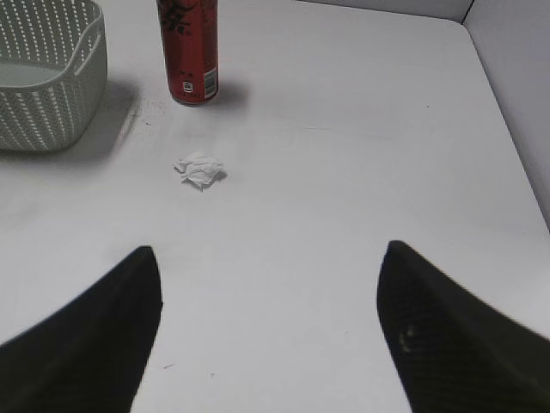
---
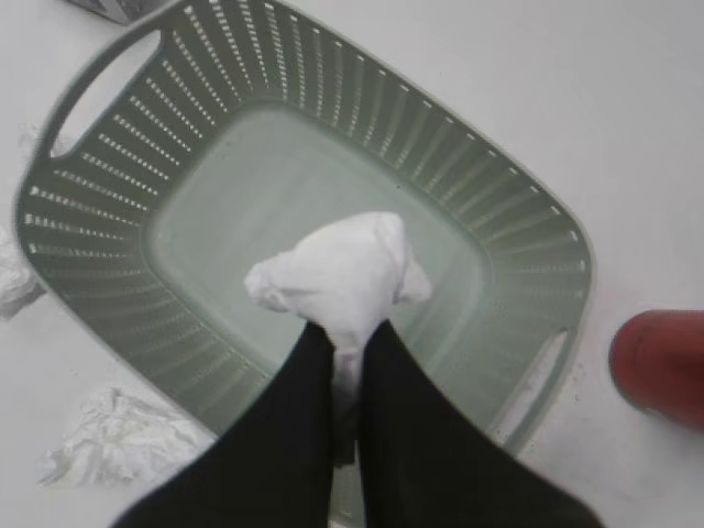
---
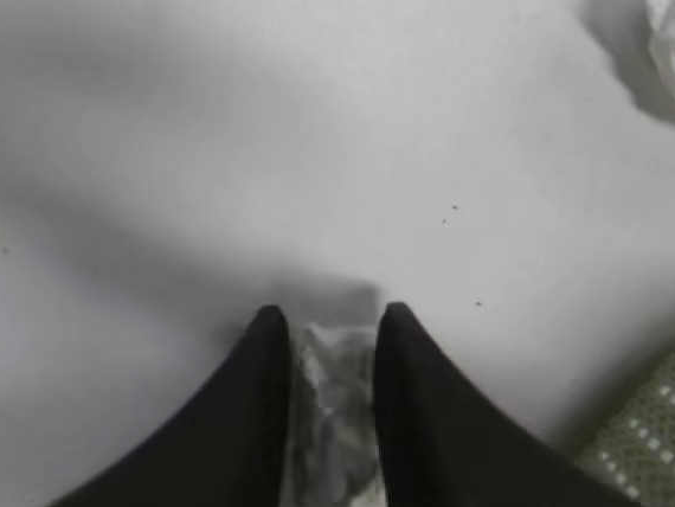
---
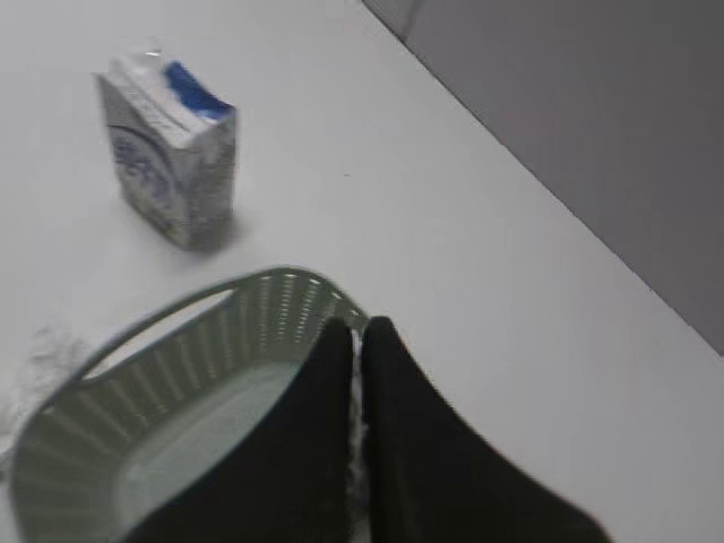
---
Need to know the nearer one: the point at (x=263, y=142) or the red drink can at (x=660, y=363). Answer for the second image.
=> It looks like the red drink can at (x=660, y=363) is nearer.
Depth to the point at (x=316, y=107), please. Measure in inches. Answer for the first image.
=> Approximately 18.8 in.
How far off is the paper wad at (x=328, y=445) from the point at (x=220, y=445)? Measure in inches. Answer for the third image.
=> Around 1.9 in, point to point.
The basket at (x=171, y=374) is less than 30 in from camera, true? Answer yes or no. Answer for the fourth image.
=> yes
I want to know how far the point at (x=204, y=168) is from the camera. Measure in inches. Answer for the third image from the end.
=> The point at (x=204, y=168) sits about 12.0 in away.
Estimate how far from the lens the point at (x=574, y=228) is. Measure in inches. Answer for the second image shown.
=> Depth: 8.6 in.
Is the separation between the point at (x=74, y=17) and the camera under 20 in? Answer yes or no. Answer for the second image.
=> yes
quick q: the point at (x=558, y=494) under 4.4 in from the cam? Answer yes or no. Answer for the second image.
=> yes
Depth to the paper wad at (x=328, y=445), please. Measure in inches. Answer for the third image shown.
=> The paper wad at (x=328, y=445) sits about 4.6 in away.
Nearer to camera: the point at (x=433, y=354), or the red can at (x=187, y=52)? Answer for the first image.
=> That's the point at (x=433, y=354).
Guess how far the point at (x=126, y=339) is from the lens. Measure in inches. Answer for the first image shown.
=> Around 3.7 in.
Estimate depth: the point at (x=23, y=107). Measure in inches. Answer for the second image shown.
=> Approximately 12.6 in.
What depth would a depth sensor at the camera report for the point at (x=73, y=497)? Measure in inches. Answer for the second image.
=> Around 11.1 in.
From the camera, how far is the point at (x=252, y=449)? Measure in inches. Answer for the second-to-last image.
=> Its depth is about 3.0 in.
